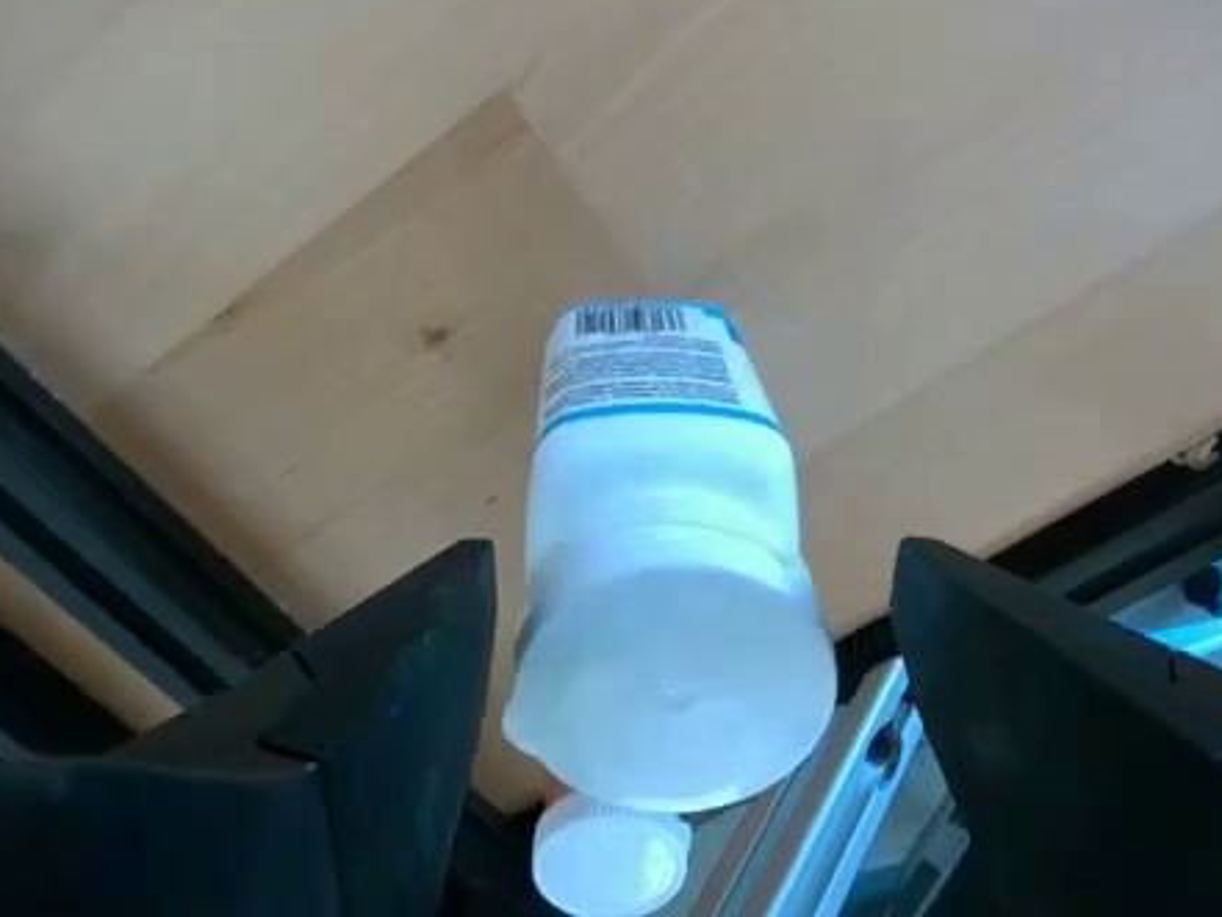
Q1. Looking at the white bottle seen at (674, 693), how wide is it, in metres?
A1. Around 0.036 m

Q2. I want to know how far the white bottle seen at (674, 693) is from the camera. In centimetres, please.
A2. Around 10.6 cm

